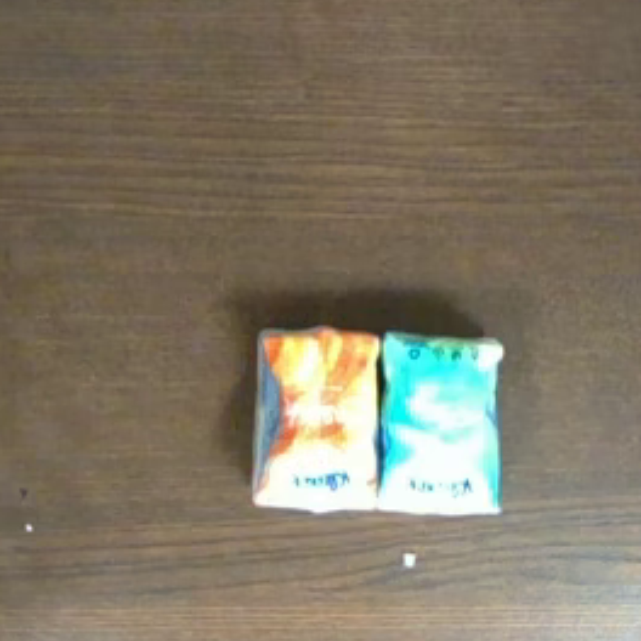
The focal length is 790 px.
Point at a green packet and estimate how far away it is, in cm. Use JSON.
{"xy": [440, 370], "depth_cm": 32.5}
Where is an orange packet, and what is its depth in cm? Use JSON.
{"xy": [316, 389], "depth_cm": 32.7}
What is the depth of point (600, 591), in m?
0.366
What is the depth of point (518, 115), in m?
0.354
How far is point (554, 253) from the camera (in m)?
0.357
